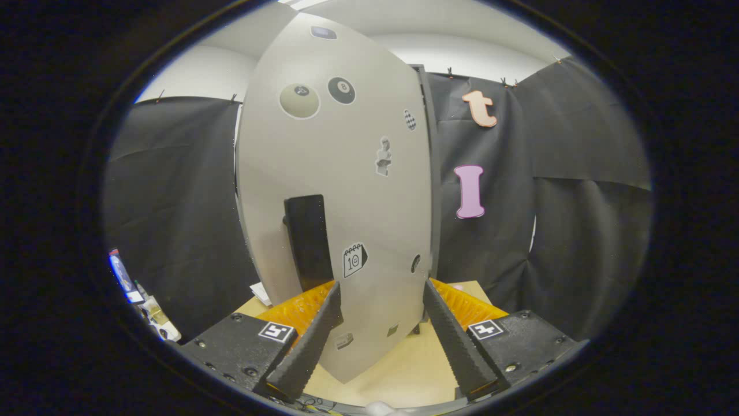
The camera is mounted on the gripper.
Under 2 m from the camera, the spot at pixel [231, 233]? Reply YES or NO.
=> YES.
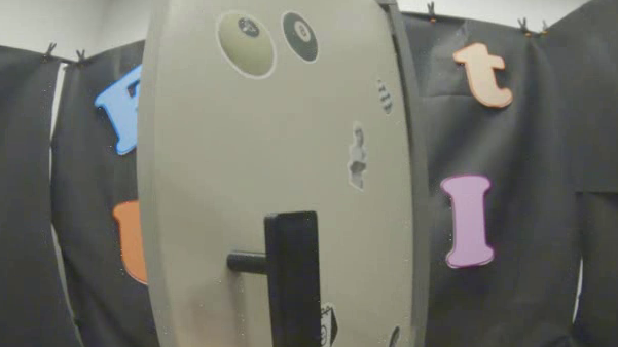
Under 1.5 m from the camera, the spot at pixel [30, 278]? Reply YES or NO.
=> YES.
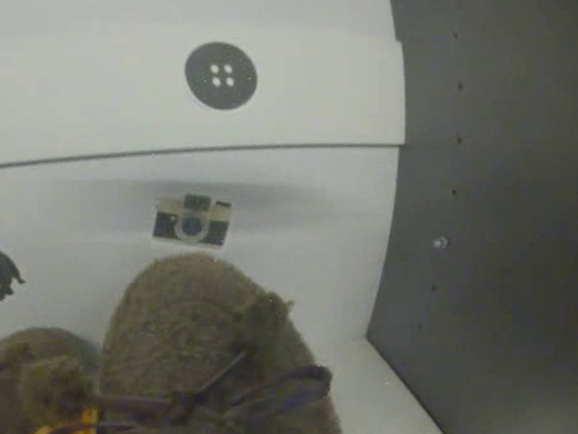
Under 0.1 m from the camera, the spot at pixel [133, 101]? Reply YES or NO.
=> NO.
